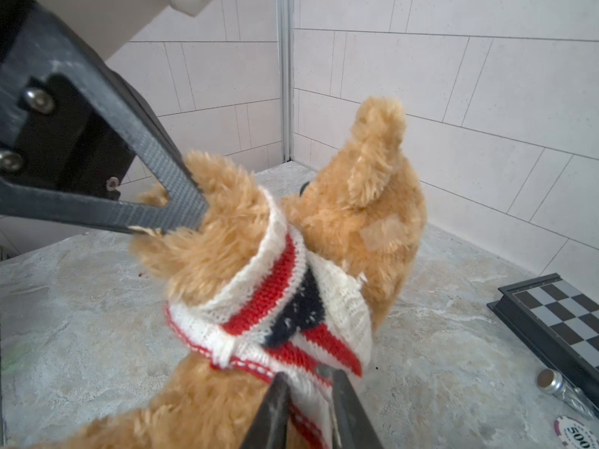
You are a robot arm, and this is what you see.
Prompt: Would an on-camera flash light the poker chip at pixel (568, 429) more strongly than the teddy bear at pixel (286, 276)?
Response: no

Prompt: If I put my fingers on the right side of the teddy bear at pixel (286, 276), from the camera's view, are they between the teddy bear at pixel (286, 276) and the poker chip at pixel (568, 429)?
Response: yes

Prompt: After rotating the picture half a turn, is the teddy bear at pixel (286, 276) on the right or left of the poker chip at pixel (568, 429)?
Response: right

Prompt: If y counts upward from the bottom of the image, does min(y of the teddy bear at pixel (286, 276), y of the poker chip at pixel (568, 429)) equal the y of the teddy bear at pixel (286, 276)?
Response: no

Prompt: Ranking the objects by how close they appear to the image's bottom edge, closest first, does the teddy bear at pixel (286, 276) rank above the poker chip at pixel (568, 429)?
Response: no

